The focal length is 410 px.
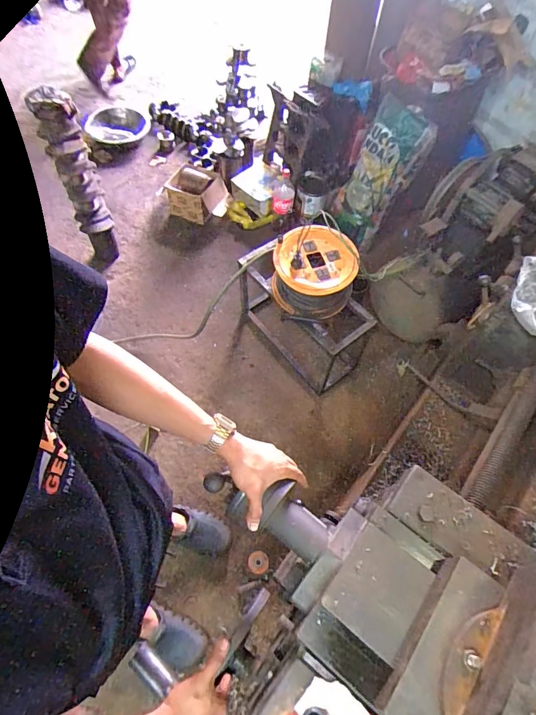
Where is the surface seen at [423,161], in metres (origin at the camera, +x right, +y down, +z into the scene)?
(0.669, -0.844, 1.768)

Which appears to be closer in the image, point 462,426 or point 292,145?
point 462,426

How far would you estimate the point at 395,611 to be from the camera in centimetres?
53.9

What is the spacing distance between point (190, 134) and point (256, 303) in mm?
1130

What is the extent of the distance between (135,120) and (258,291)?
1311 millimetres

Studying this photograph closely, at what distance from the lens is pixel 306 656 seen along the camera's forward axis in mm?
534

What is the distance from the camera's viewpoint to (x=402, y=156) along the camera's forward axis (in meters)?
1.739

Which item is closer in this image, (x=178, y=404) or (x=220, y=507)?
(x=178, y=404)

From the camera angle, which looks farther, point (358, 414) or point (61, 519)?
point (358, 414)

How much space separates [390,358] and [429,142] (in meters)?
0.904

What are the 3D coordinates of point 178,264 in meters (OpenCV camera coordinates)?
(-0.434, -0.450, 1.990)

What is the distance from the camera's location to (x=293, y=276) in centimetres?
132.4

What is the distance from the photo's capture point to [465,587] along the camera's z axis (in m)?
0.533

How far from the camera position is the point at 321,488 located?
4.814 feet

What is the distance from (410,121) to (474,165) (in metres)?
0.477

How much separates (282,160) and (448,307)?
110.8 cm

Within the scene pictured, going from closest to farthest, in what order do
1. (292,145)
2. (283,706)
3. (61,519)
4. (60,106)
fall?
(61,519), (283,706), (60,106), (292,145)

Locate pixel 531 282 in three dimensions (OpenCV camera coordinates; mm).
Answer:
(624, -178, 973)

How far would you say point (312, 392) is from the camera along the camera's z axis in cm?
169.6

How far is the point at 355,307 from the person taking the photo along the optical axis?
143.9 cm

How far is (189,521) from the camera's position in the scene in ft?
4.424

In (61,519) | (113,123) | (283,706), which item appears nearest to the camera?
(61,519)

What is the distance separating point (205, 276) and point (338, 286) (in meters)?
0.879
